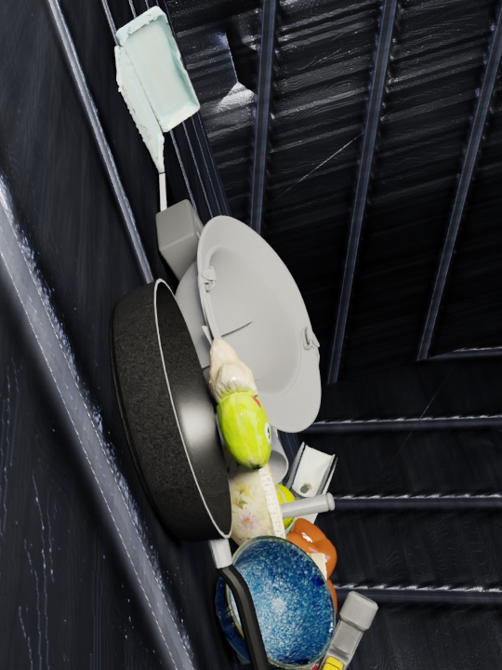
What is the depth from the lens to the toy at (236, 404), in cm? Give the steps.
Opposite edges: (218, 337), (257, 469)
True size across the view ≈ 12.0 cm
Size in the image = √((257 - 218)² + (469 - 337)²) = 138 px
Focal length ≈ 850 px
Distance = focal length × true size / size in the image = 850 × 12.0 / 138 = 73.9 cm
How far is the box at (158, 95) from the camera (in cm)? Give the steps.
Opposite edges: (115, 37), (163, 168)
True size across the view ≈ 18.0 cm
Size in the image = √((163 - 115)² + (168 - 37)²) = 140 px
Distance = focal length × true size / size in the image = 850 × 18.0 / 140 = 109.3 cm
